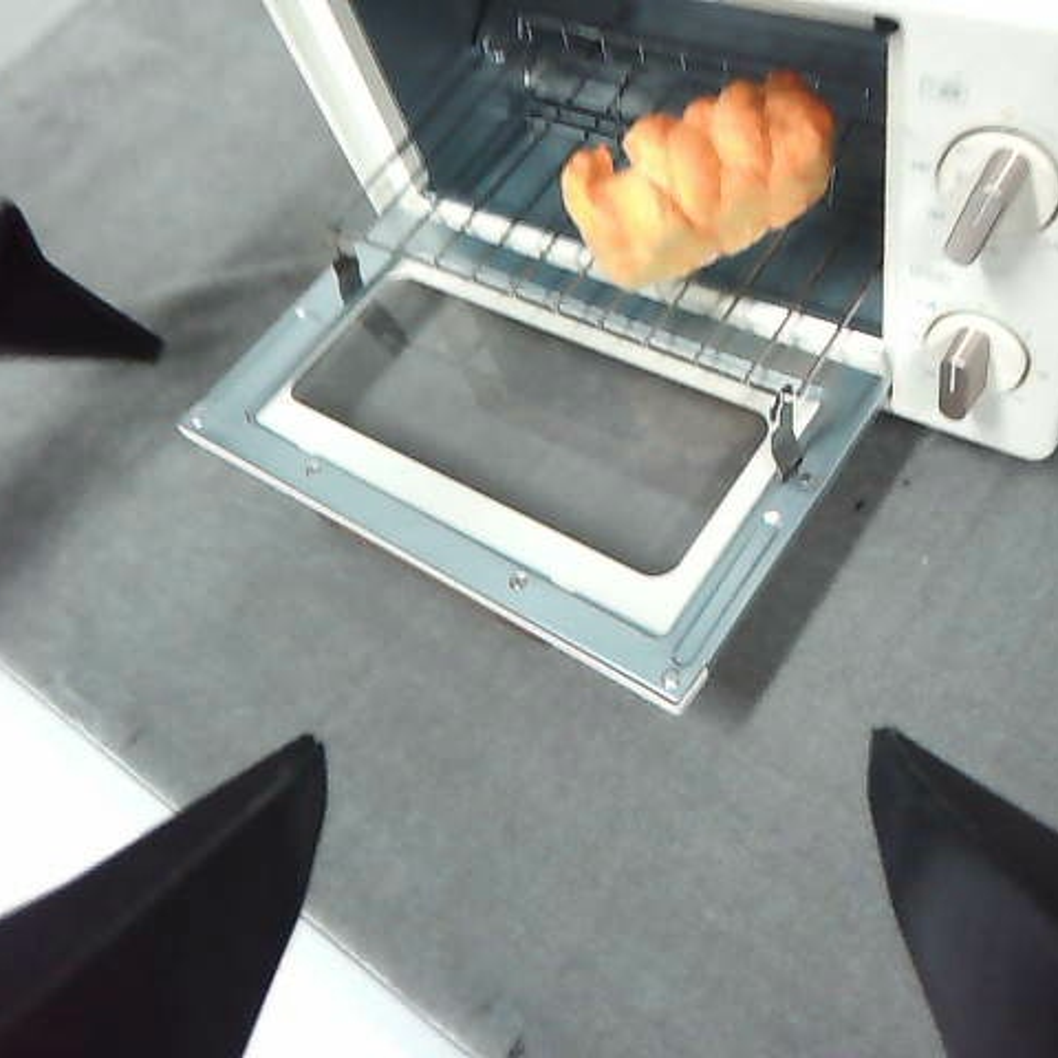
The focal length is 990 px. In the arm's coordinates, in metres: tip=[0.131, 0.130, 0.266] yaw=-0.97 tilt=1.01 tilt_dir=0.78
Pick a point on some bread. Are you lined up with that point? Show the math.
Bread: at (732, 170)
Spot straight below the gripper: (805, 1055)
Error right in the image ≈ 0.018 m, ignoring height (the point only appears left of the landing spot because of the viewpoint)
Error up in the image ≈ 0.272 m
Image right, in the arm's axes = (cos(yaw), sin(yaw)) = (cos(-0.97), sin(-0.97)) = (0.565, -0.825)
Image up, in the arm's axes = (-sin(yaw), cos(yaw)) = (0.825, 0.565)
Move = error right × image right + error up × image up = 0.018 × (0.565, -0.825) + 0.272 × (0.825, 0.565) = (0.235, 0.139) m
Goal = tip + move = (0.131, 0.130) + (0.235, 0.139) = (0.366, 0.269) m
Length of the move = √(0.235² + 0.139²) = 0.273 m
Lined up (within 0.02 m)? 0.273 ≥ 0.02, so no
